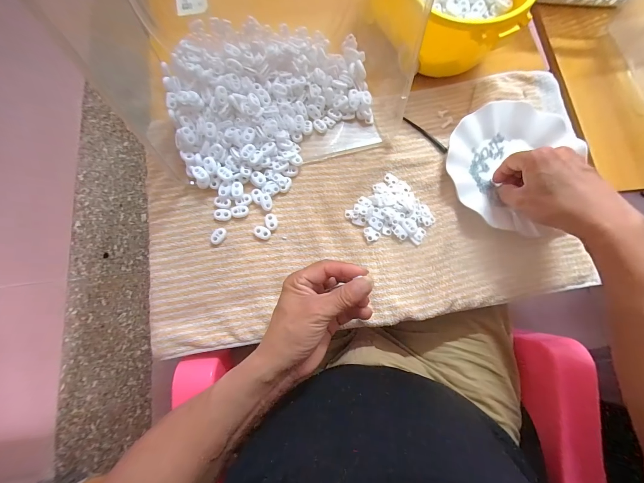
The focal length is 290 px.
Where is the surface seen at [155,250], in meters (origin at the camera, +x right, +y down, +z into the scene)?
(-0.210, 0.012, 0.362)

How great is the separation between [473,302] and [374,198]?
18.0 centimetres

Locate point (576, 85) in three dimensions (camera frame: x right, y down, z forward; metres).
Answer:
(0.392, -0.240, 0.440)

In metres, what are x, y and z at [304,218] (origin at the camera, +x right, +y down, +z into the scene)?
(-0.023, -0.030, 0.379)

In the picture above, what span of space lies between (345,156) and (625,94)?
1.442ft

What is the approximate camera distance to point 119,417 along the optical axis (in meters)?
0.764

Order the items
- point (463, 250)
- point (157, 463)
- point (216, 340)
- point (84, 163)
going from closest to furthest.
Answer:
point (157, 463)
point (216, 340)
point (463, 250)
point (84, 163)

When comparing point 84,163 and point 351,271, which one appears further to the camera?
point 84,163

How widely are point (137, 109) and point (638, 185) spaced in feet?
5.200

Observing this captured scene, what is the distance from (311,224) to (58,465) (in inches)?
36.17

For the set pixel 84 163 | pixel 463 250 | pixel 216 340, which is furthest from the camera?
pixel 84 163

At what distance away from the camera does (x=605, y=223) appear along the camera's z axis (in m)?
0.264

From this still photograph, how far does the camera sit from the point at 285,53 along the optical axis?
378mm

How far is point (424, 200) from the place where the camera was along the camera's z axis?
15.22 inches

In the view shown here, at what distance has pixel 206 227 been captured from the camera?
1.228ft

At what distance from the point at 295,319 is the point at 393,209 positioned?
195mm

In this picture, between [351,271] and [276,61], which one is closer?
[351,271]

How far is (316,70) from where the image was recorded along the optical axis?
39.8 cm

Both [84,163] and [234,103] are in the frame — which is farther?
[84,163]

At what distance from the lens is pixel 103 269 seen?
0.877 metres

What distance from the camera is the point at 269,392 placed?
0.276 meters

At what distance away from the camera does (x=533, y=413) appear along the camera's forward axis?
0.374 meters

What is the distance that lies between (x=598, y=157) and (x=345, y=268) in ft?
1.402
